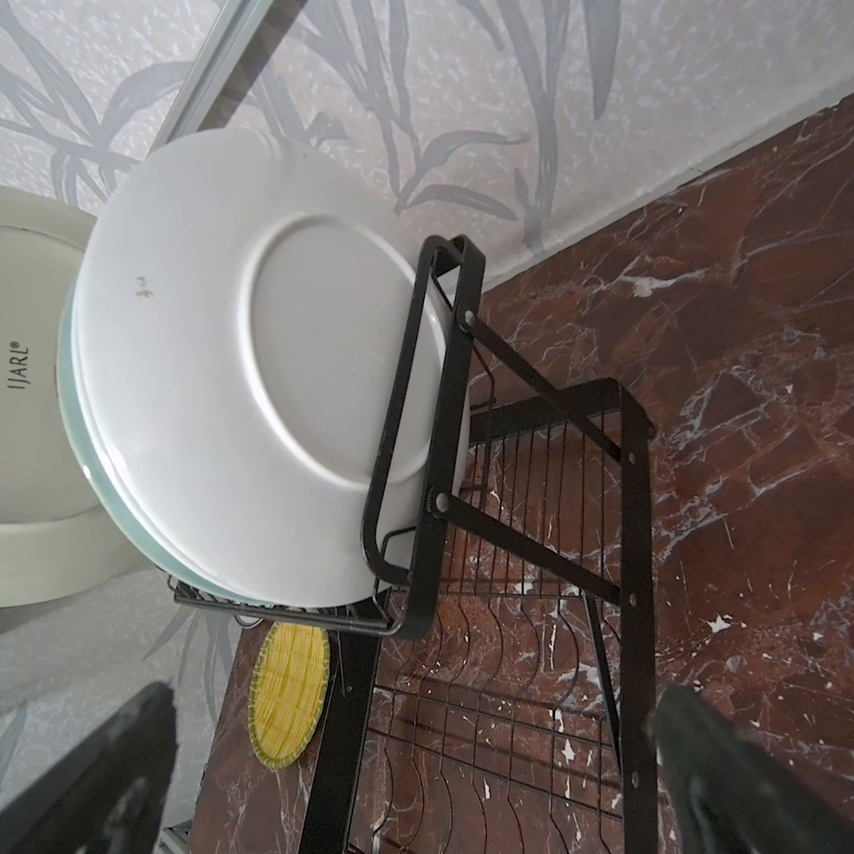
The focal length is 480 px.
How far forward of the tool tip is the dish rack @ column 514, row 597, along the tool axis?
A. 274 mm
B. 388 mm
A

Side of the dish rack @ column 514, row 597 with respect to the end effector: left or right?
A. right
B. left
A

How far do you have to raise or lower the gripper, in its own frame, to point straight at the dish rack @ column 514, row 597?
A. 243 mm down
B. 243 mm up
A

